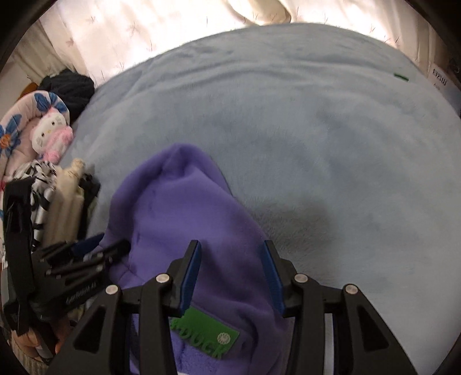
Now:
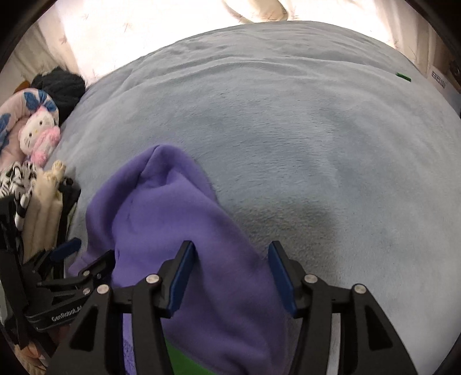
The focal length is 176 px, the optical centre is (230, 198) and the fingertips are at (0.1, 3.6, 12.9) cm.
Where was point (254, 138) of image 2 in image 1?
[260, 139]
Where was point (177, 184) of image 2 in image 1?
[194, 177]
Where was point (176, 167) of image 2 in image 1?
[193, 162]
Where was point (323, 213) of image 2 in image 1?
[316, 204]
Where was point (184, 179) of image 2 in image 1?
[201, 173]
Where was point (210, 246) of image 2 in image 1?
[222, 236]
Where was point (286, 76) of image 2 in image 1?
[288, 82]
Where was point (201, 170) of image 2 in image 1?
[216, 166]
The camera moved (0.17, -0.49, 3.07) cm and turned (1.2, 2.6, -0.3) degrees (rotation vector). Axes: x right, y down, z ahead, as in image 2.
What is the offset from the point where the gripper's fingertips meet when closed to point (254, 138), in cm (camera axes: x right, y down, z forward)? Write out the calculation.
In image 1: (260, 139)
Lens distortion: small
Without the rotation = (260, 139) rotated by (-1.2, -2.6, 0.3) degrees = (252, 144)
Parallax in y = 144 - 138 = 6 px, too small to triangulate
Depth ~ 15.0 cm
Right of the camera ~ 2.1 cm
Down from the camera ~ -5.3 cm
From the fingertips = (right, down, depth) - fingertips = (2.1, -5.3, 15.0) - (0.1, 3.6, 12.9) = (2.0, -8.9, 2.1) cm
Between the fingers? no
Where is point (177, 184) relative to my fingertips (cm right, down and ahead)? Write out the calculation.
In image 1: (194, 177)
Lens distortion: too large to triangulate
Depth ~ 14.0 cm
Right of the camera ~ -4.4 cm
Down from the camera ~ -1.1 cm
From the fingertips = (right, down, depth) - fingertips = (-4.4, -1.1, 14.0) - (0.1, 3.6, 12.9) = (-4.5, -4.7, 1.1) cm
Between the fingers? no
